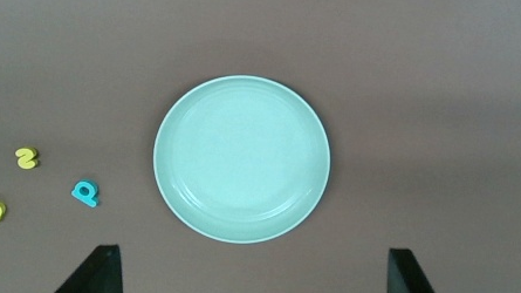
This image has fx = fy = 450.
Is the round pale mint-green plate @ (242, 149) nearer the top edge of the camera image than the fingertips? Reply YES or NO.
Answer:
YES
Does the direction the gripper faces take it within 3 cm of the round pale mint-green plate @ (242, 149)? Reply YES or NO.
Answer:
NO
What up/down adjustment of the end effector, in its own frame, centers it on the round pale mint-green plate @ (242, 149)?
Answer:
4.8 cm down
